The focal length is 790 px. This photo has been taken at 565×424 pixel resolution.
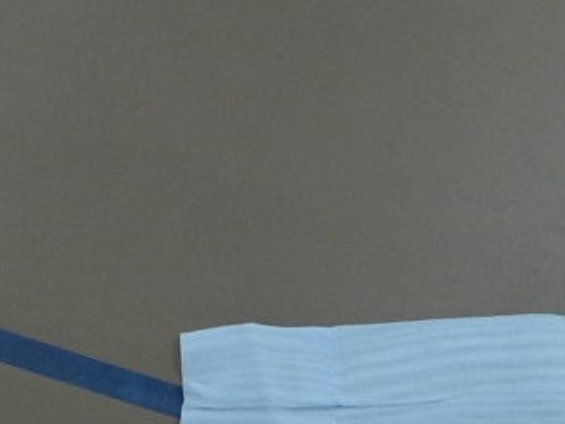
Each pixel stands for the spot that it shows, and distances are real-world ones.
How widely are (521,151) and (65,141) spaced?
16.4cm

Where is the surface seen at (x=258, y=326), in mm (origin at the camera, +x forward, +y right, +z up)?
(249, -7, -36)

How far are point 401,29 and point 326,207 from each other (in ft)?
0.280

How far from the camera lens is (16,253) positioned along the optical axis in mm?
244

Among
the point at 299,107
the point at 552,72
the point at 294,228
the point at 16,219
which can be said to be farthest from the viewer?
the point at 552,72

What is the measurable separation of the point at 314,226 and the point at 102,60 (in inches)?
3.78

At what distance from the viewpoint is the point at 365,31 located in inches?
12.34

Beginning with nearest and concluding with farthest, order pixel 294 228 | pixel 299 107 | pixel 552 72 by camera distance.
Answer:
pixel 294 228 → pixel 299 107 → pixel 552 72

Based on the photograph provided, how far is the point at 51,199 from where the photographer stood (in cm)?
25.5

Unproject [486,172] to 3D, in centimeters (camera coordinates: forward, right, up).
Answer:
(29.6, 7.2, 1.4)

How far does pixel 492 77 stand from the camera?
0.317 m

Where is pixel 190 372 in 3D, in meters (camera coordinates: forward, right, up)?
(0.238, -0.028, -0.049)

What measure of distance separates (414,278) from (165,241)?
84mm

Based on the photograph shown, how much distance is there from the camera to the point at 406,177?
28.8 cm

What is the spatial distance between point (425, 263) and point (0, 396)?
0.145m

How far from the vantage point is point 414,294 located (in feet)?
0.878

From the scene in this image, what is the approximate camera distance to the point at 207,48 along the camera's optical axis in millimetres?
295

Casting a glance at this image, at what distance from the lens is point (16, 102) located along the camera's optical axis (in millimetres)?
268

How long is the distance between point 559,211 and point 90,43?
0.583 feet

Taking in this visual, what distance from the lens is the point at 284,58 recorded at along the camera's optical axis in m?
0.300

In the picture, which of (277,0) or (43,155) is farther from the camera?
(277,0)

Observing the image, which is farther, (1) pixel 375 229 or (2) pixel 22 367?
(1) pixel 375 229

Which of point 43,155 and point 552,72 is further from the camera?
point 552,72
